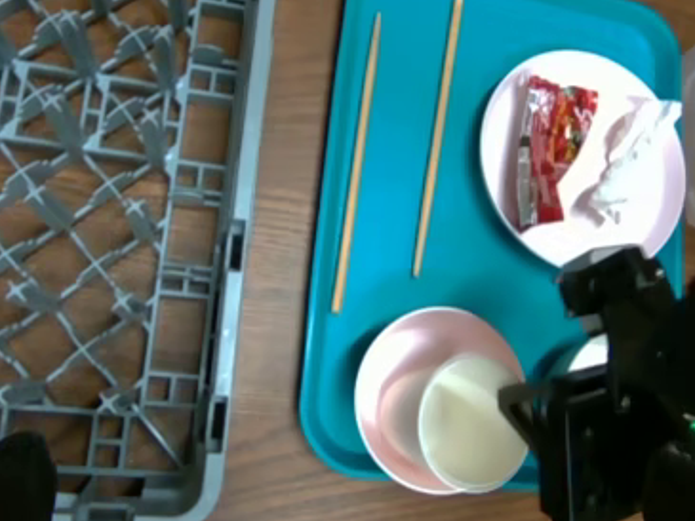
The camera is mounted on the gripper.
Question: Determine the axial distance between the fingertips and the chopstick @ (370,77). Report lengths in millimeters. Just the number.
Answer: 415

Question: Is the gripper pointing at the chopstick @ (370,77) tightly enough, meaning within 40 millimeters?
Answer: yes

